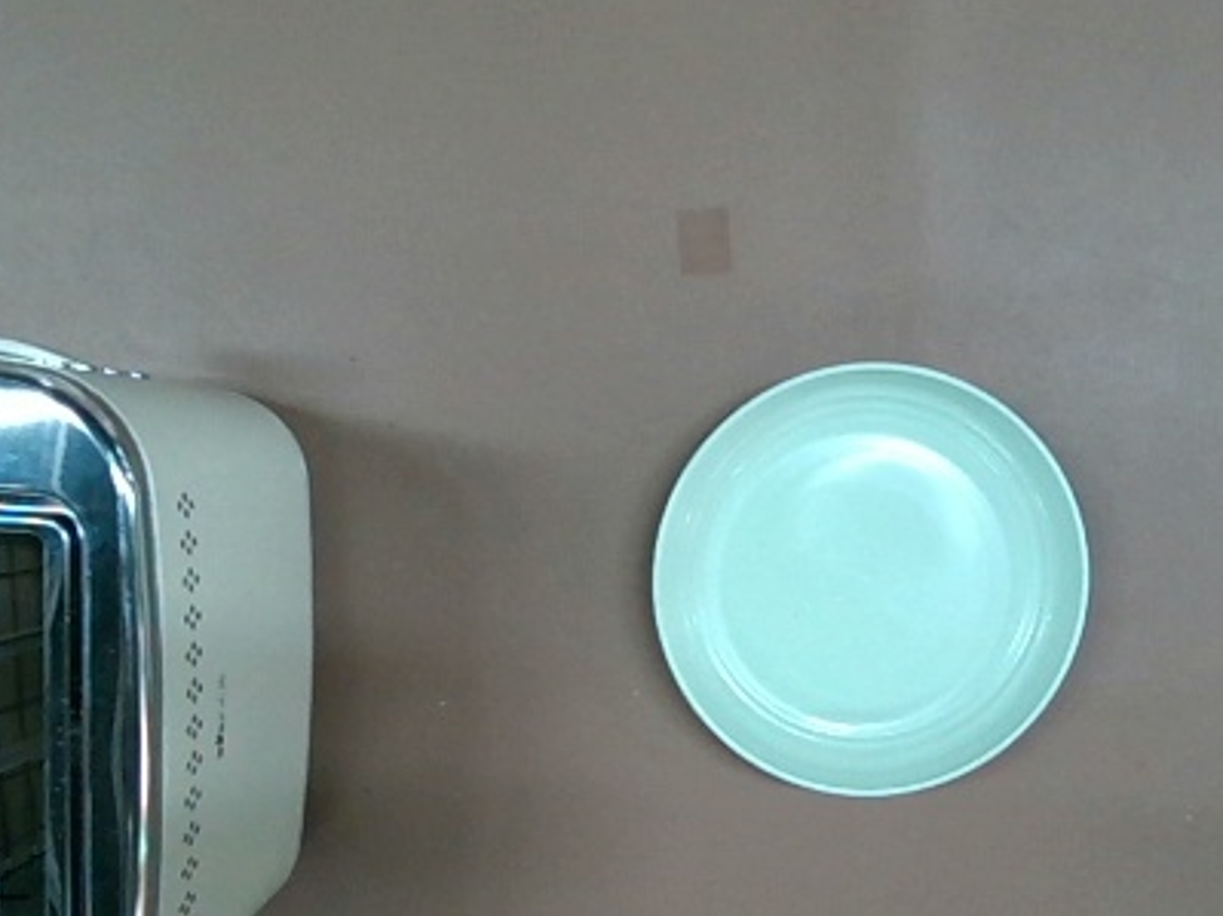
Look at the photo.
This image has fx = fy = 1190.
**Question:** I'm curious how wide the mint-green plate @ (872, 546) is.
(A) 7.8 in
(B) 4.9 in
(C) 12.6 in
(D) 20.1 in
**Answer:** A

**Question:** The toaster @ (84, 531) is how far from the camera?
(A) 25.9 in
(B) 44.9 in
(C) 14.9 in
(D) 77.7 in
**Answer:** C

**Question:** What's the range from the camera to the mint-green plate @ (872, 546)?
(A) 48.6 in
(B) 21.9 in
(C) 32.6 in
**Answer:** B

